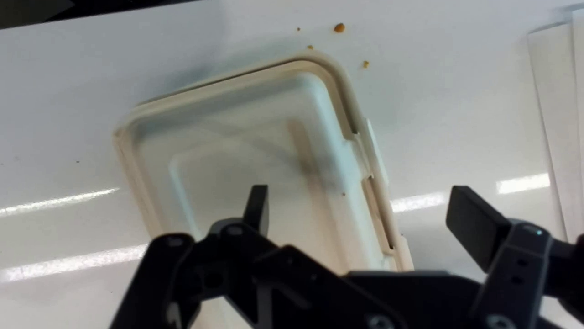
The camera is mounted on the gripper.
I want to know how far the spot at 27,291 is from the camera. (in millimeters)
266 mm.

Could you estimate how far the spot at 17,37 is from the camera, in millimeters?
245 mm.

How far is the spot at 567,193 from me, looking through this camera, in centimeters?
28.2 cm.

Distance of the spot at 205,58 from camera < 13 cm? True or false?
False.

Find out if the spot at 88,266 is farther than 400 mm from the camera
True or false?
False.

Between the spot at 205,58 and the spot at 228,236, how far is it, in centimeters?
18.3 cm.

